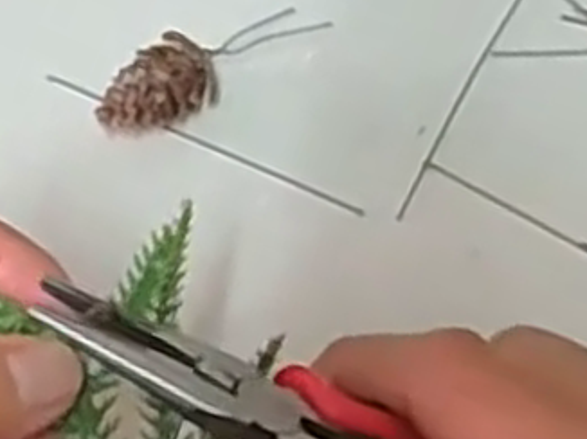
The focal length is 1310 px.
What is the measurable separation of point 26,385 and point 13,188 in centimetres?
15.1

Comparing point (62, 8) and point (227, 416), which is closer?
point (227, 416)

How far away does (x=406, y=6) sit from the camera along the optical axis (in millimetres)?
406

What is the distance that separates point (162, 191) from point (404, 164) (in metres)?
0.072

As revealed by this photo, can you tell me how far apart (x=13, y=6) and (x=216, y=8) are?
63mm

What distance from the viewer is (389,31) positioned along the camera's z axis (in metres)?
0.402

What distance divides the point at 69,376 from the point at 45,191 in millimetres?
146

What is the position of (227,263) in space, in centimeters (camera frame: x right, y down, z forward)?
(-1.9, 1.2, 37.1)

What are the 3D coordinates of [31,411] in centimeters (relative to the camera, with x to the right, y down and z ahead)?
(-4.5, 3.3, 22.5)

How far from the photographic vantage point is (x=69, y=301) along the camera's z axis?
0.769ft

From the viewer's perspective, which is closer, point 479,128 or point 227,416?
point 227,416

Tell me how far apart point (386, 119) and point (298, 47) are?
3.4cm

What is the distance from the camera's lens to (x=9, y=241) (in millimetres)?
249

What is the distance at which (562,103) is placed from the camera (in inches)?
15.85

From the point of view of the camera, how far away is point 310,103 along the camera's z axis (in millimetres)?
391

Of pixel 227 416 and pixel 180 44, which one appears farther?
pixel 180 44

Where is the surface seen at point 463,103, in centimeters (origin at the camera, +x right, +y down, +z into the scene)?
(5.1, -3.5, 39.8)

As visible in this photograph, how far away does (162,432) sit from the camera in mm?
246

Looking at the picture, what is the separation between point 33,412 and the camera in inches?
8.88

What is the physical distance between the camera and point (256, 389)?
0.239 meters

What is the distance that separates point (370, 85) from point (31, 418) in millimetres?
198
